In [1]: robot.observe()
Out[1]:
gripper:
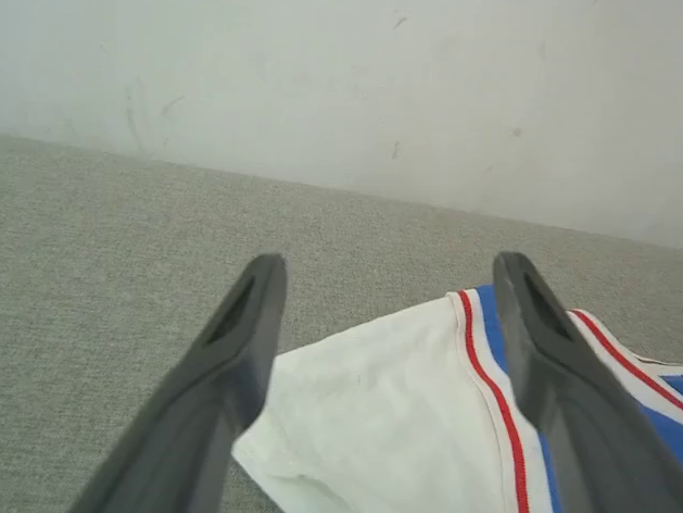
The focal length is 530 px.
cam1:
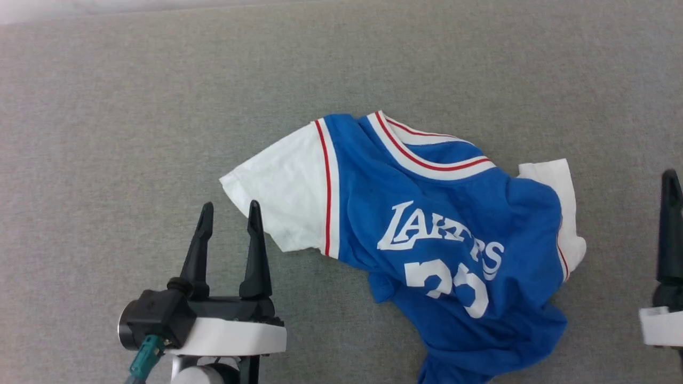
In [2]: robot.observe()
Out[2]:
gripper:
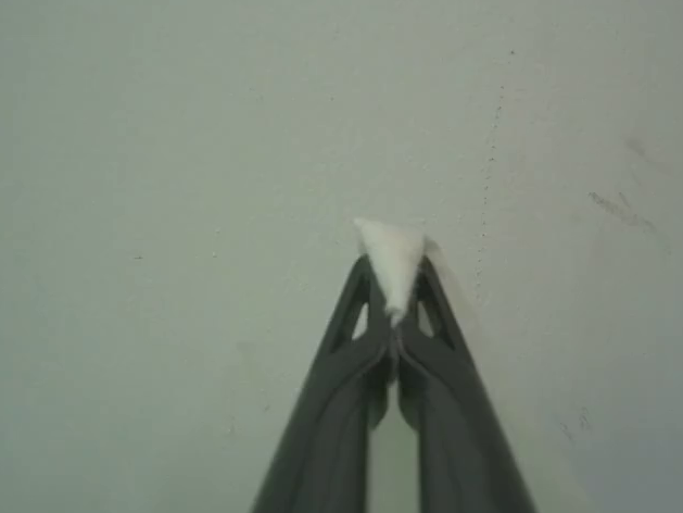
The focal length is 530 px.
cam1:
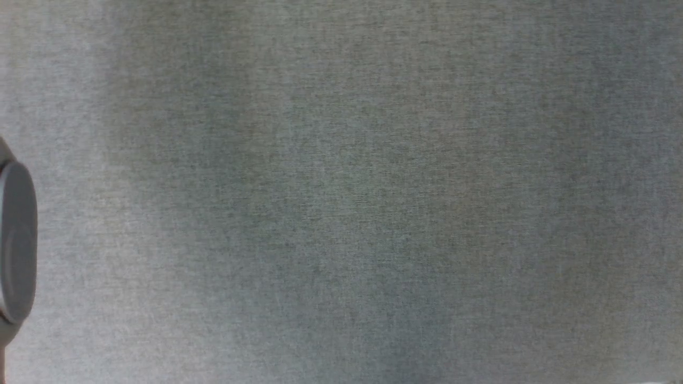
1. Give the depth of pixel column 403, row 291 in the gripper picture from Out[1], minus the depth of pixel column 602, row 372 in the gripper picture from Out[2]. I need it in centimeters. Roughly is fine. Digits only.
11
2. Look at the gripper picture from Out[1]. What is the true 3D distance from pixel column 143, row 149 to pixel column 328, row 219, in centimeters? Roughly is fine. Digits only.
27
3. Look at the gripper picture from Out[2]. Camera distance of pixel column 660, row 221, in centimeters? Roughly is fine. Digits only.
20
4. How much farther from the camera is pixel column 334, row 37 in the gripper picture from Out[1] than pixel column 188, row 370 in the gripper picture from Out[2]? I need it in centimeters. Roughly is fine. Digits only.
29
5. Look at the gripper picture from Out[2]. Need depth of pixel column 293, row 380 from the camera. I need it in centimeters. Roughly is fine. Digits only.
21
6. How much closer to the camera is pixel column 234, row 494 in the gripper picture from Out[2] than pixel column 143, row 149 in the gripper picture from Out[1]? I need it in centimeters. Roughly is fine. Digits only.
34
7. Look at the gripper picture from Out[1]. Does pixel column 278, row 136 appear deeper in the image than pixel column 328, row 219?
yes
